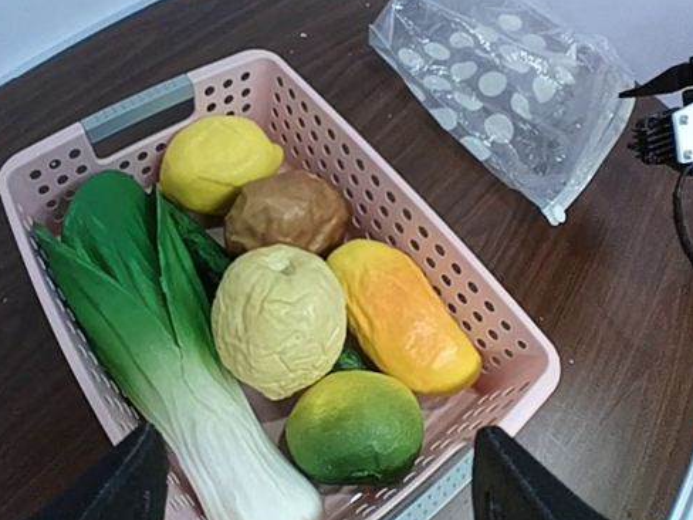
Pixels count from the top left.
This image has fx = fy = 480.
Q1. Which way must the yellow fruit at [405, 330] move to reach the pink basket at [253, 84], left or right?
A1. Left.

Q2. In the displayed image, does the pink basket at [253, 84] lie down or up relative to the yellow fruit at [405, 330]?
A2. Up.

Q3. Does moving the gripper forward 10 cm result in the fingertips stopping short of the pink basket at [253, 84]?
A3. Yes.

